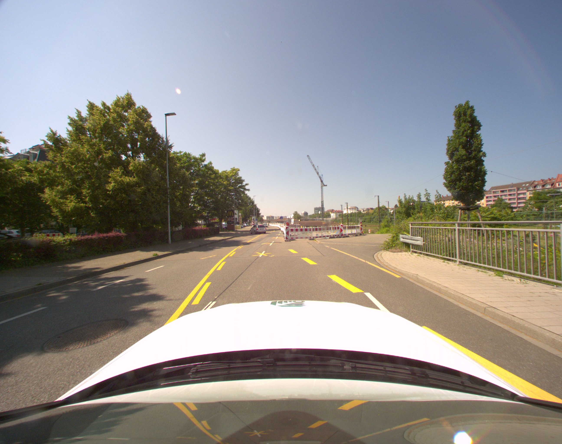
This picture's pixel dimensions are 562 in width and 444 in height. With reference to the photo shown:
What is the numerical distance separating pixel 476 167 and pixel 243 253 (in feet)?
35.6

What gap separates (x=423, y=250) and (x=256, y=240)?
13.1 meters

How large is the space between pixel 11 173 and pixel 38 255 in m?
3.04

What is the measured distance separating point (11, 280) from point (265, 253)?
8106 millimetres

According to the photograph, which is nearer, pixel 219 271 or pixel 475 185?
pixel 219 271

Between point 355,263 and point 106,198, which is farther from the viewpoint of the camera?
point 106,198

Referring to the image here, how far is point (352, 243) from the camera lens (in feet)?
44.9

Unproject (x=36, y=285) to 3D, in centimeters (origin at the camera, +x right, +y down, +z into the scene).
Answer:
(-643, 165, 543)

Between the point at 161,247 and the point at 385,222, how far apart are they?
39342 mm

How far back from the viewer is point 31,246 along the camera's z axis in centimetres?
779

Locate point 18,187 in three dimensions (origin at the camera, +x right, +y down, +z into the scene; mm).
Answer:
(-8982, -1105, 7089)

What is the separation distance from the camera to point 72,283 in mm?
6121

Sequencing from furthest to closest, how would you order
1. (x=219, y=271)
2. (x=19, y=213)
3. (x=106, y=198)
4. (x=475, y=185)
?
(x=19, y=213) > (x=106, y=198) > (x=475, y=185) > (x=219, y=271)

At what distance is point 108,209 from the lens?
45.2 ft

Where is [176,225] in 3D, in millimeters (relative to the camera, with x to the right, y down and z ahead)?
(-10265, 414, 19959)

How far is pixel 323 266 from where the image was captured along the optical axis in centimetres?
696

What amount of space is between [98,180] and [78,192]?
2.27 metres

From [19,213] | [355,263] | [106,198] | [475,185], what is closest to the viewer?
[355,263]

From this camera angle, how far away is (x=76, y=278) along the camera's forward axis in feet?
20.9

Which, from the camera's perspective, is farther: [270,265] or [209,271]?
[270,265]

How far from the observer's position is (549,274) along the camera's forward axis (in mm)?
4508

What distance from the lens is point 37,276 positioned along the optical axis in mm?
6522

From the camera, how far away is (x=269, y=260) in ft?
27.7
